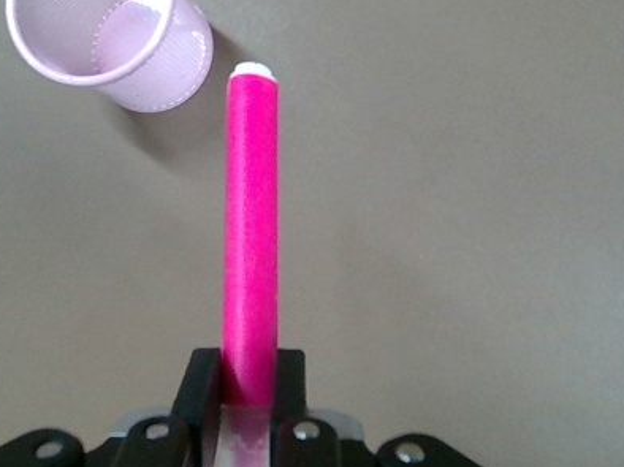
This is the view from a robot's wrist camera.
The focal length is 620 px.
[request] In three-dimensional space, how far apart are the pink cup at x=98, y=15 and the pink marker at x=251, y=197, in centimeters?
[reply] About 27.9 cm.
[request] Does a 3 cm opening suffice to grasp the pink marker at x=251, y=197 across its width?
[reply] yes
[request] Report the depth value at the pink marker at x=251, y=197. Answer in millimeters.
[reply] Its depth is about 166 mm.
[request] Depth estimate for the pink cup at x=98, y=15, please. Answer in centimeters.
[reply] Depth: 39.7 cm.
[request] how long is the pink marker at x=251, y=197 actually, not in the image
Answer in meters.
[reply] That's around 0.095 m.
